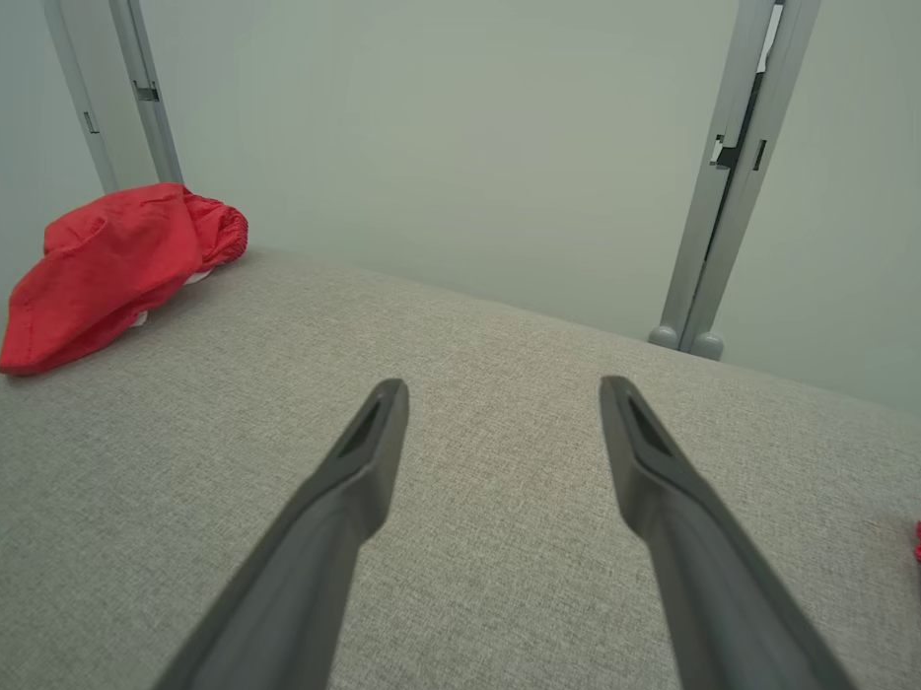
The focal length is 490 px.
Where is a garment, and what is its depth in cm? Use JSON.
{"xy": [128, 244], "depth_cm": 35.5}
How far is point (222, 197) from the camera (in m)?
0.888
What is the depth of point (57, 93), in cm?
69.2
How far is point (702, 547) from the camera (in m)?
0.069
